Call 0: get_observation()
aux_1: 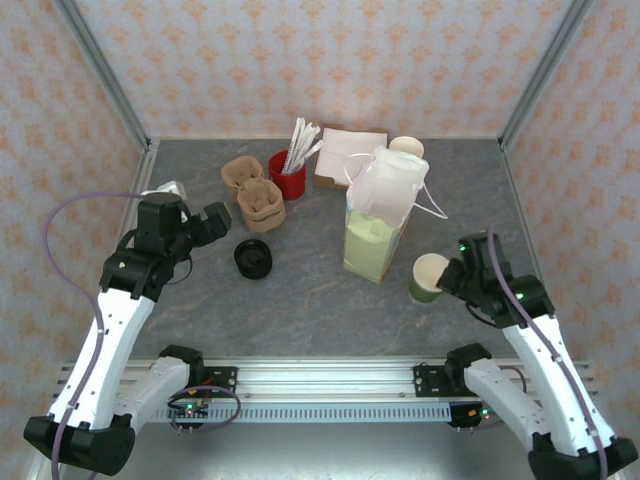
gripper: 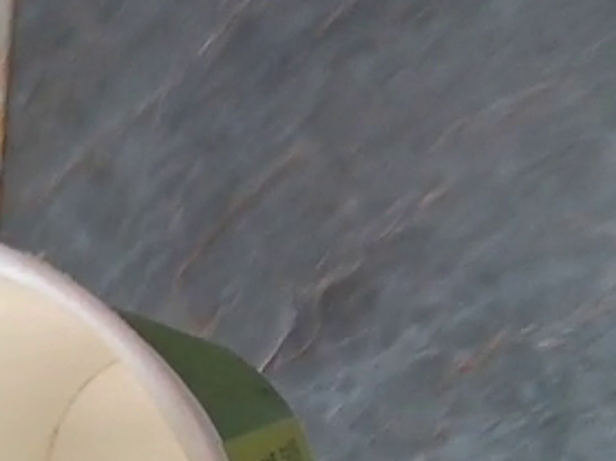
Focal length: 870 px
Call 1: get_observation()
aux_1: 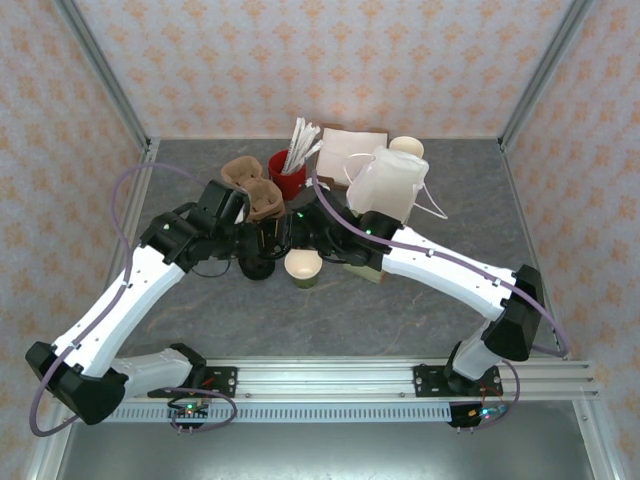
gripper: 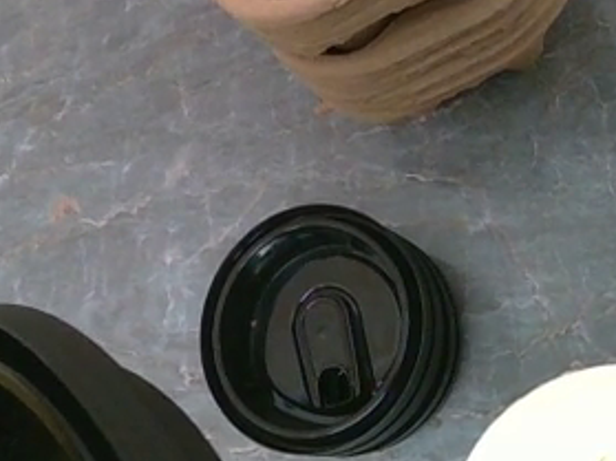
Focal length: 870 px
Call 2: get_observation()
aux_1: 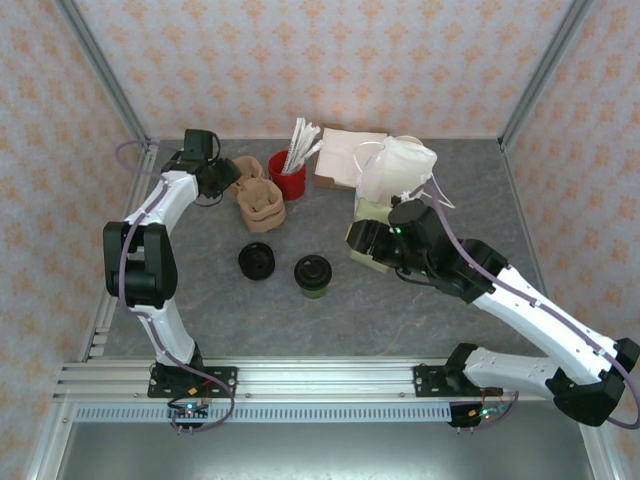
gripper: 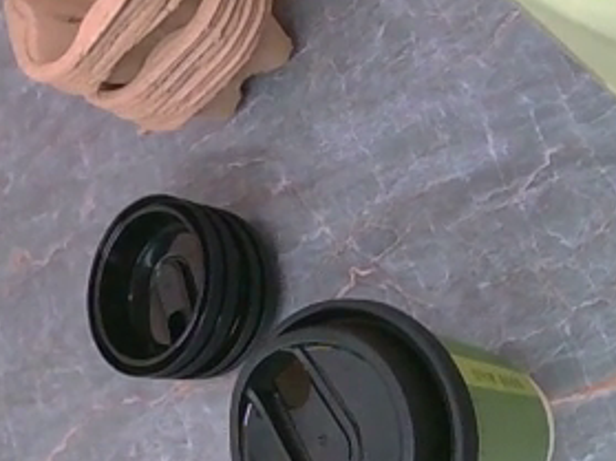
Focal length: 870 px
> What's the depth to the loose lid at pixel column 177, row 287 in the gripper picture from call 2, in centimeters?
Approximately 42.6 cm
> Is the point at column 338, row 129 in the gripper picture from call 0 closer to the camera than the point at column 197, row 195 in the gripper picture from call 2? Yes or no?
Yes
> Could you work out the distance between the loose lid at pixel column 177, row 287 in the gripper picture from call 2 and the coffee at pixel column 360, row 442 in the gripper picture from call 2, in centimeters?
Approximately 18.5 cm
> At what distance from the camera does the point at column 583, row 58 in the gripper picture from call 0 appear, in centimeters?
Approximately 26.2 cm
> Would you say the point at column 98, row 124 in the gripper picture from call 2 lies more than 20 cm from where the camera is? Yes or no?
Yes
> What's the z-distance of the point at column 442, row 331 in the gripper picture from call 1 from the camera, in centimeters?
Approximately 30.5 cm
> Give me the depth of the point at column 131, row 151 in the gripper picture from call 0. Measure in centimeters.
Approximately 28.6 cm
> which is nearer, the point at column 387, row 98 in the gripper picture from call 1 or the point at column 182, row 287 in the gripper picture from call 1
The point at column 387, row 98 in the gripper picture from call 1
